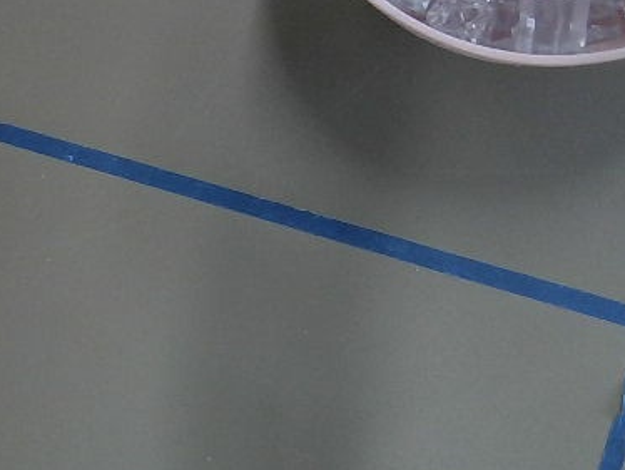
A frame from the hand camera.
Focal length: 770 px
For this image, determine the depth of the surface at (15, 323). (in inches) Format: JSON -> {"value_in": 15.3}
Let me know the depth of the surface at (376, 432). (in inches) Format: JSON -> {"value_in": 14.7}
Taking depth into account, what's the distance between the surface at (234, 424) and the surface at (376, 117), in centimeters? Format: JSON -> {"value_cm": 16.4}
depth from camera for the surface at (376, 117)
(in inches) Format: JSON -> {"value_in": 14.5}
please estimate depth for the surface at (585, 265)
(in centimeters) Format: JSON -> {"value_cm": 36.2}
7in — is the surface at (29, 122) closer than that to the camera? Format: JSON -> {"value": false}
